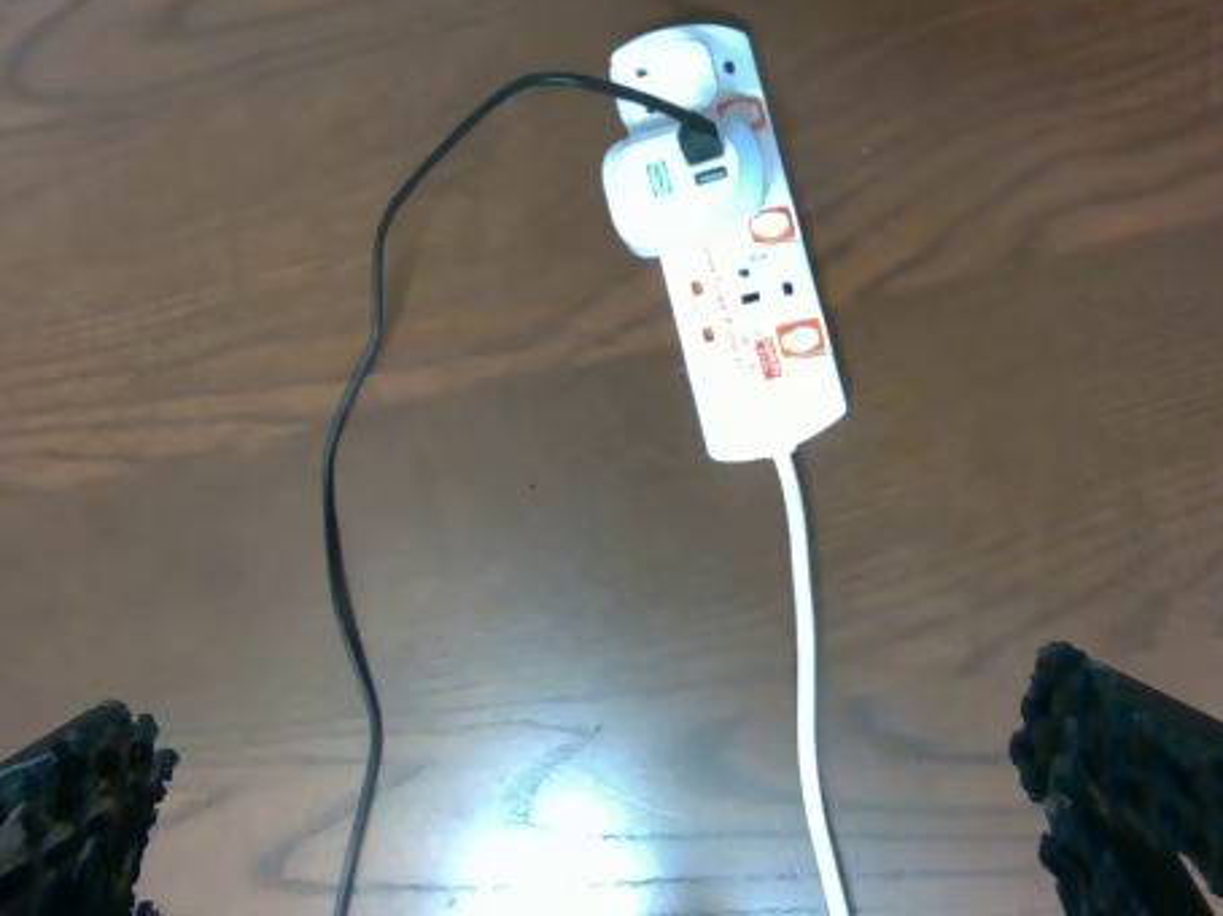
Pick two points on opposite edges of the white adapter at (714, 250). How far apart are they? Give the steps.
Actual size ≈ 20.4 cm
Edge pixels: (655, 34), (770, 455)
Size in pixels = √((770 − 655)² + (455 − 34)²) = 436 px
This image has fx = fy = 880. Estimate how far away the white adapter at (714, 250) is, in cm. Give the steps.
Distance = focal length × actual size ÷ size in pixels = 880 × 20.4 ÷ 436 = 41.2 cm
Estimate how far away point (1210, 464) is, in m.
0.380
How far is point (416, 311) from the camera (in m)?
0.457
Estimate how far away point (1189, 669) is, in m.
0.377
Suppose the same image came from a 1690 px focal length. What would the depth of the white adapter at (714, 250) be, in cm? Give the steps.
Distance = focal length × actual size ÷ size in pixels = 1690 × 20.4 ÷ 436 = 79.1 cm
